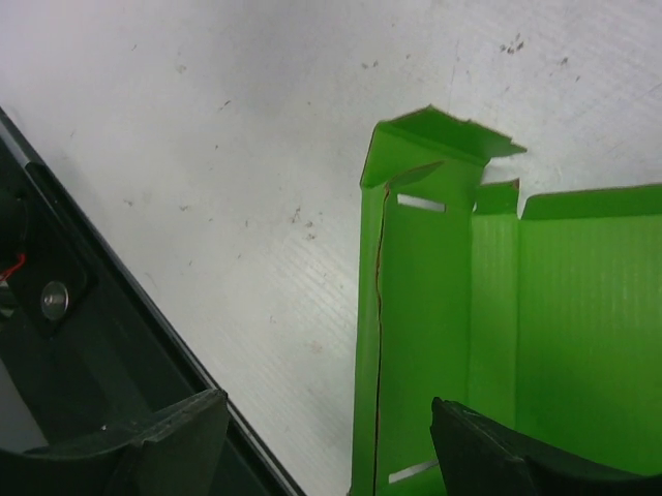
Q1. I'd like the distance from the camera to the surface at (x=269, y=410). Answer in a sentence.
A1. That's 249 mm.

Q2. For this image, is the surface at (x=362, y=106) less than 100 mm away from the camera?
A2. no

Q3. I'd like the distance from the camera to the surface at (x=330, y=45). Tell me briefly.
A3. About 226 mm from the camera.

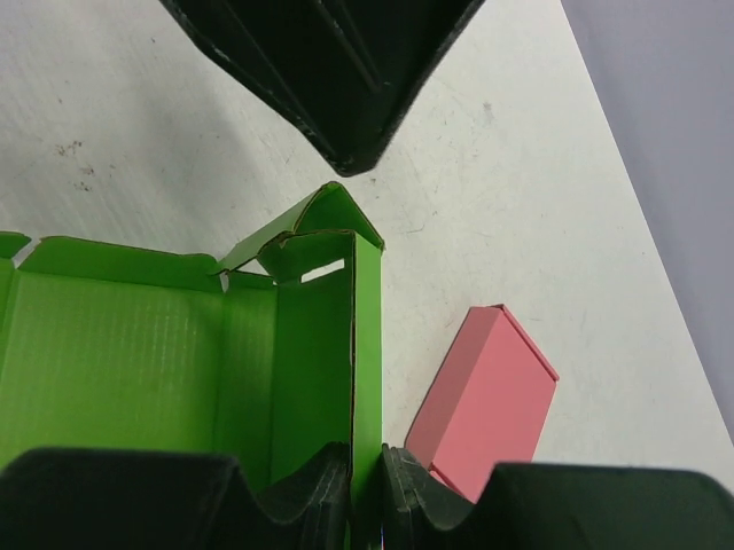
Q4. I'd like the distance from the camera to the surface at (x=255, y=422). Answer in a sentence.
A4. That's 162 mm.

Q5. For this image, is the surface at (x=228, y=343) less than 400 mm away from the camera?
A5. yes

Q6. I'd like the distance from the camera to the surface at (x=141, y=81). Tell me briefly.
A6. About 202 mm from the camera.

